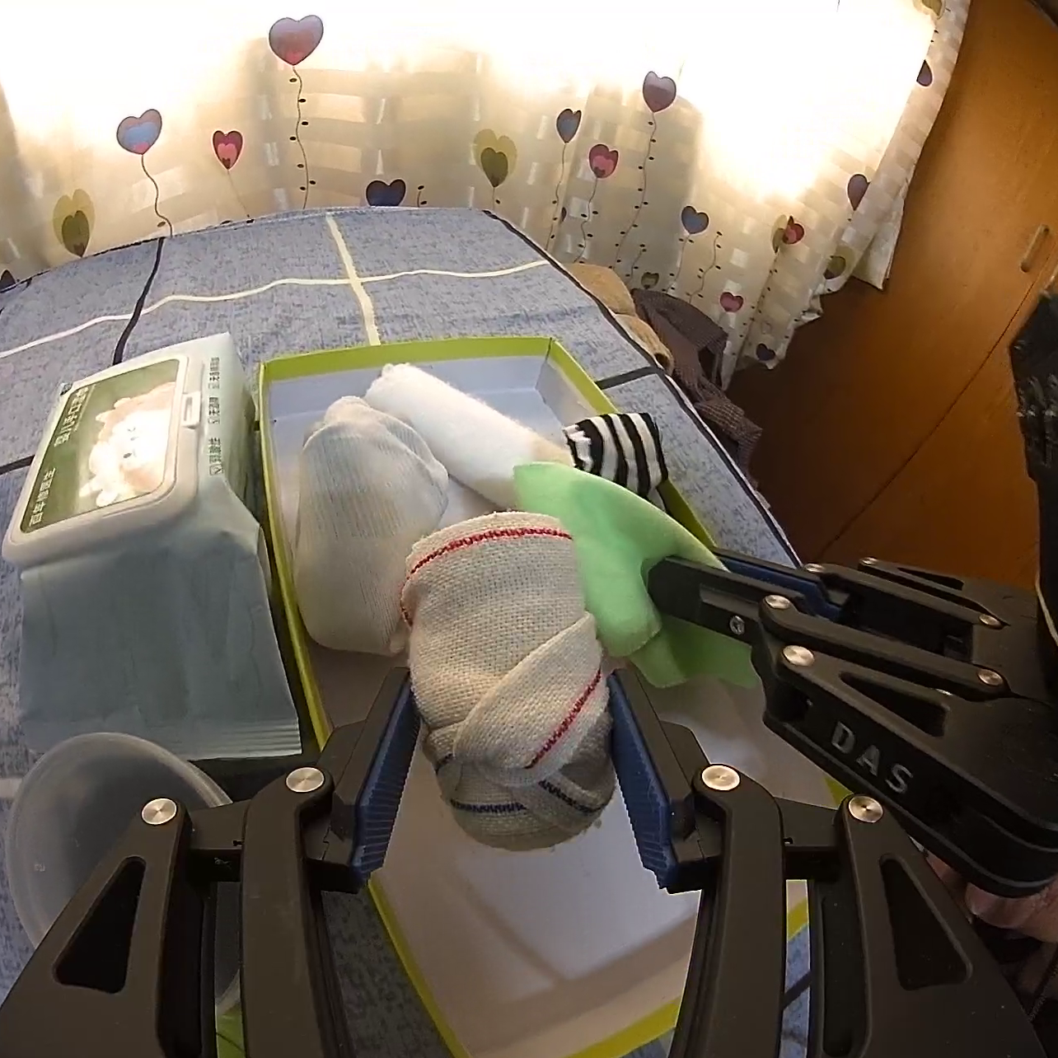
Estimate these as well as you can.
<question>Please work out how wide the knotted cream cloth at (507, 675) is. In cm, please. Just the number.</question>
<answer>4.1</answer>
<question>So how far away from us is the green-rimmed box at (553, 957) in this picture? In cm, please. Just the number.</question>
<answer>11.9</answer>
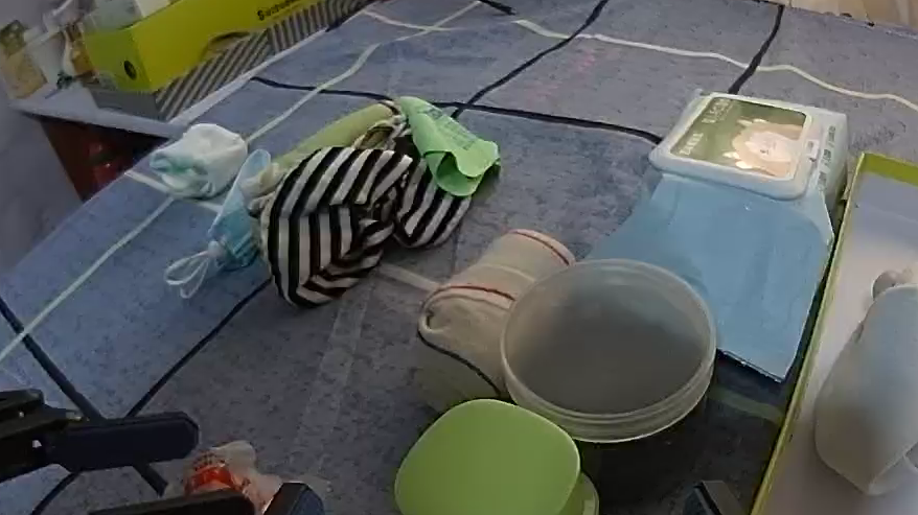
<question>Please work out how wide the striped black-and-white garment at (341, 206) is. In cm, please. Just the number.</question>
<answer>6.4</answer>
<question>So how far away from us is the box at (143, 55) in this picture? In cm, please. Just the number.</question>
<answer>56.6</answer>
